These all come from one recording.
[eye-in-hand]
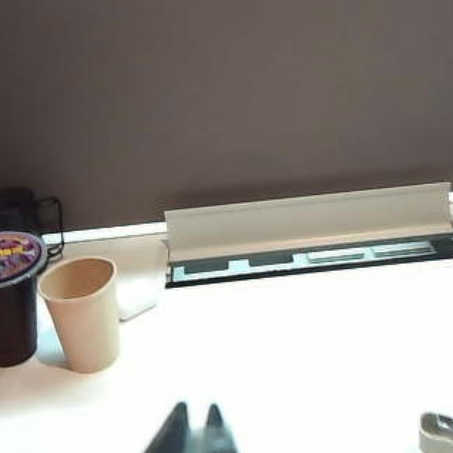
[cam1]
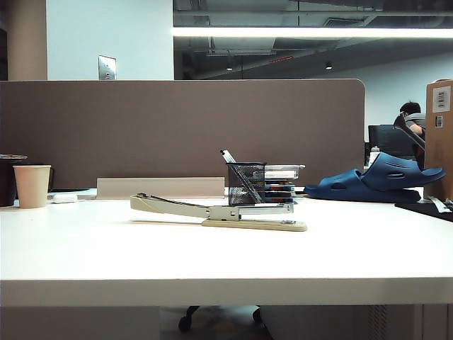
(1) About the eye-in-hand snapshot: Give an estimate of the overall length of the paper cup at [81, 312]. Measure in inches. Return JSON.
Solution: {"result_in": 4.3}
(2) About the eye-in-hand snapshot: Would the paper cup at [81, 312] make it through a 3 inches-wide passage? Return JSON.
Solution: {"result": true}
